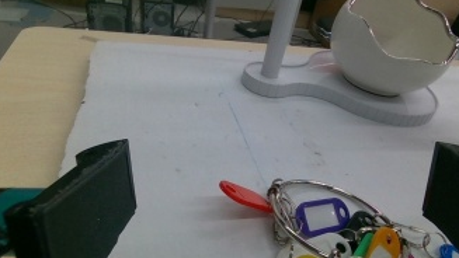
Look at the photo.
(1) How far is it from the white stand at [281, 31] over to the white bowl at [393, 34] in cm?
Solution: 17.5
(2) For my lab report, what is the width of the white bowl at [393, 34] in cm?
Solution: 12.5
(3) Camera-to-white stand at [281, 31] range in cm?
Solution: 31.3
